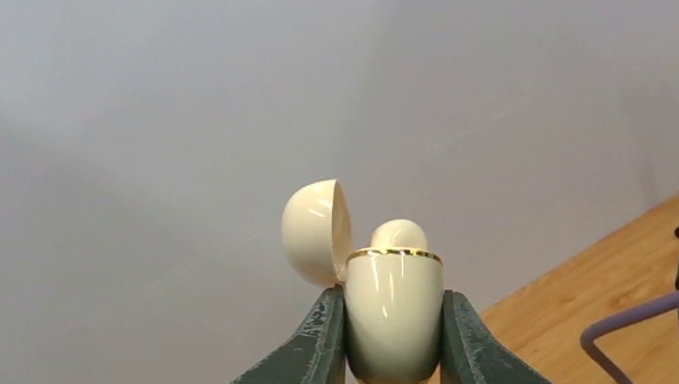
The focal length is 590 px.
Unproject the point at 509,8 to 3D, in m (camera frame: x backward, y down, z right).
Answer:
(-0.761, -0.236, 0.220)

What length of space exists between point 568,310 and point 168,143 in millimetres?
504

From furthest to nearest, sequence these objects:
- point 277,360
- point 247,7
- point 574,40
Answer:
1. point 574,40
2. point 247,7
3. point 277,360

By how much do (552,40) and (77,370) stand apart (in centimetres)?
70.0

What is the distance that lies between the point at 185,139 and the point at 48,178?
0.453 ft

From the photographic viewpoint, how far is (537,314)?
719 millimetres

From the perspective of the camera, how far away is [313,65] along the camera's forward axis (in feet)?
2.28

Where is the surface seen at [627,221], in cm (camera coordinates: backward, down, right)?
(-85.1, 4.3, 43.4)

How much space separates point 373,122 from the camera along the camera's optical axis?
28.41 inches

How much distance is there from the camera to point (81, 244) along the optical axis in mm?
640

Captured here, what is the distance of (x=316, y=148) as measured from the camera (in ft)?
2.31

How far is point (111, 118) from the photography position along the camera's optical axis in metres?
0.64

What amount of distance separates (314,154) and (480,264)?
0.27 meters

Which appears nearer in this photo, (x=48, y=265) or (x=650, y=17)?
(x=48, y=265)

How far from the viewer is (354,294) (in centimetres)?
12.8

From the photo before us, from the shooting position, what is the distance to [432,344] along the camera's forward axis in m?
0.13

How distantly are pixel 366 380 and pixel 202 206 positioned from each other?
56.7 centimetres

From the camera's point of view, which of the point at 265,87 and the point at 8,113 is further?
the point at 265,87

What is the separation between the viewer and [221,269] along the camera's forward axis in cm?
68.3

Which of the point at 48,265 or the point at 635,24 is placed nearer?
the point at 48,265

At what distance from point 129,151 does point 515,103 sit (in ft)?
1.55

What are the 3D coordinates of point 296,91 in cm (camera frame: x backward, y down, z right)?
(-69.2, -11.3, -4.6)

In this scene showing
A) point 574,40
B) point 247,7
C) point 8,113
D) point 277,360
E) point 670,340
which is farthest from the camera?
point 574,40
